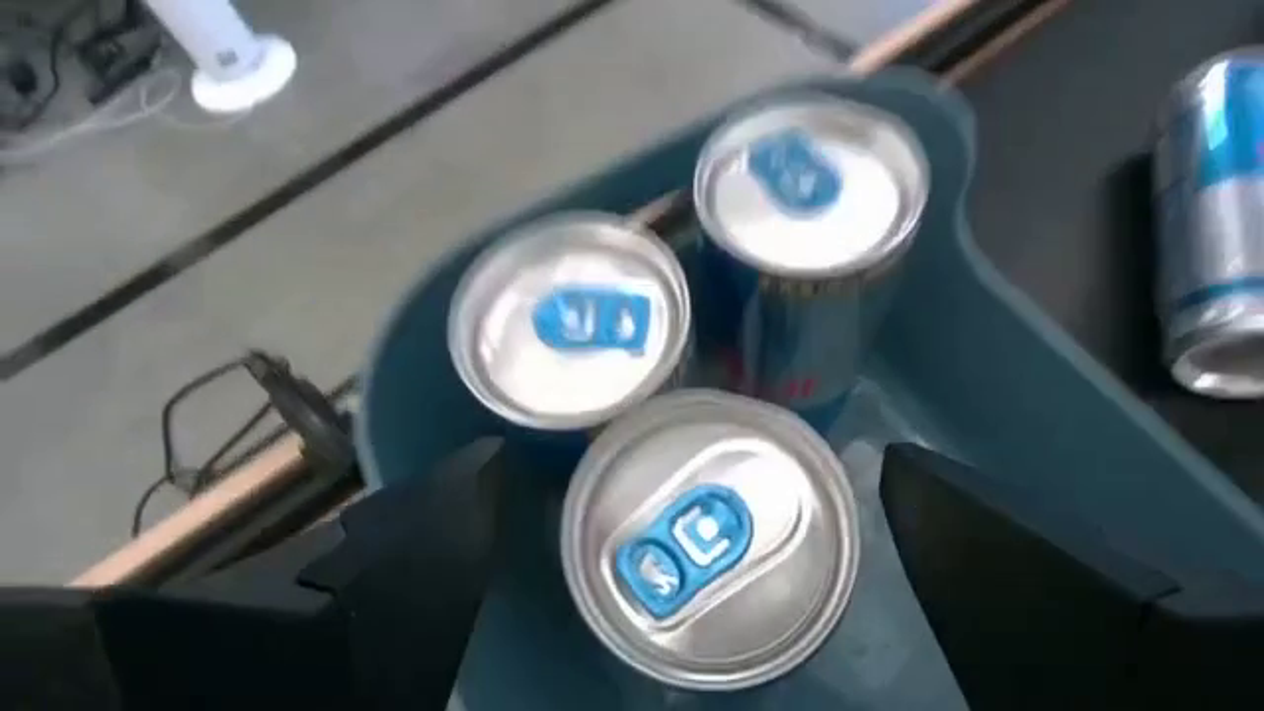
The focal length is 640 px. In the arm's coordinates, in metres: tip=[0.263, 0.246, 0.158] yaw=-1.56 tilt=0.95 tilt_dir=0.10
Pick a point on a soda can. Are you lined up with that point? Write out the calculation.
Soda can: at (814, 174)
Where the gripper would land if lowered vertically: (700, 494)
Offset right in the picture ≈ 0.032 m
Offset up in the picture ≈ 0.078 m
Picture right, in the arm's axes = (cos(yaw), sin(yaw)) = (cos(-1.56), sin(-1.56)) = (0.011, -1.000)
Picture up, in the arm's axes = (-sin(yaw), cos(yaw)) = (1.000, 0.011)
Move = offset right × picture right + offset up × picture up = 0.032 × (0.011, -1.000) + 0.078 × (1.000, 0.011) = (0.078, -0.031) m
New position = tip + move = (0.263, 0.246) + (0.078, -0.031) = (0.341, 0.215) m
Distance to move = √(0.078² + (-0.031)²) = 0.084 m
Lined up (within 0.02 m)? 0.084 ≥ 0.02, so no
